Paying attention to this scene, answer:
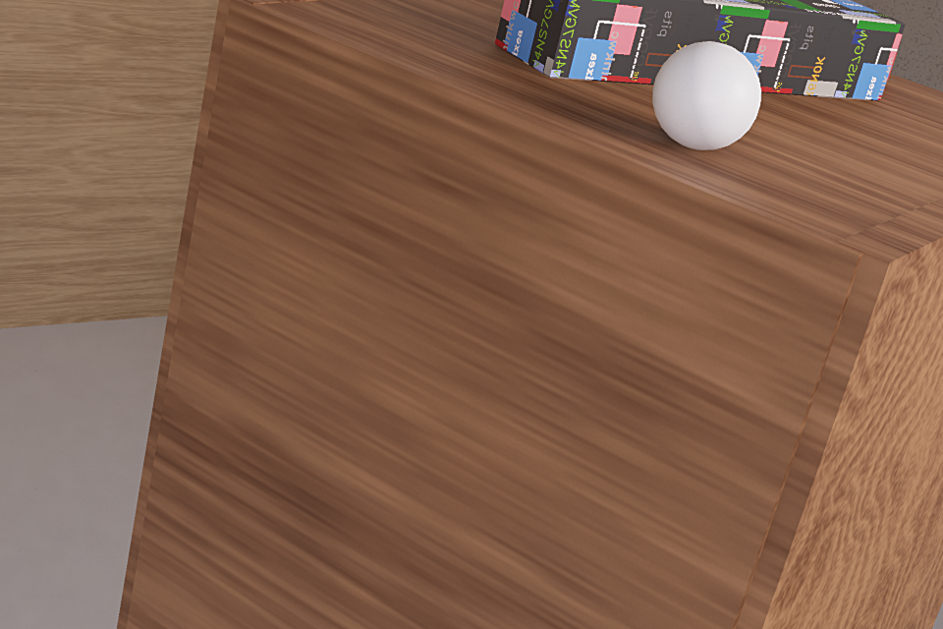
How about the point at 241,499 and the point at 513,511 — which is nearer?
the point at 513,511

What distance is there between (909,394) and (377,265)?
20.6cm

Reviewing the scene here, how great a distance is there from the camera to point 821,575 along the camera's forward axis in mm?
590

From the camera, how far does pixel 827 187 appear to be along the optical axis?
566mm

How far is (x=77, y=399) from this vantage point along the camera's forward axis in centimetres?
324.7

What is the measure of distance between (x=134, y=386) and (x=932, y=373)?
2.89 meters

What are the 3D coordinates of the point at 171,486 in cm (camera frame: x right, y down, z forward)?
(-13.3, 7.7, 70.4)

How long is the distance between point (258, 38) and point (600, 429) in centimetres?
20.6

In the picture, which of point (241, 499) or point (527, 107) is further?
point (241, 499)

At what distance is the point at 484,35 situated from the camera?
667 millimetres

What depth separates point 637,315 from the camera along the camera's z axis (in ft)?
1.80

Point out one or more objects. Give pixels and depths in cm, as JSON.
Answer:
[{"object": "ball", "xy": [706, 95], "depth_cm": 54.9}]

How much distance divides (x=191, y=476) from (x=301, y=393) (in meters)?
0.08

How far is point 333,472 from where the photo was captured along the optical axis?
64.6 cm

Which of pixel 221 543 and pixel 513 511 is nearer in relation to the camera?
pixel 513 511

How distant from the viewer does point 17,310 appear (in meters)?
3.46

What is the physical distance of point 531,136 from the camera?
1.836 ft

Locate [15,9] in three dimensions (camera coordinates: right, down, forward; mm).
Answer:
(-911, -609, 3162)
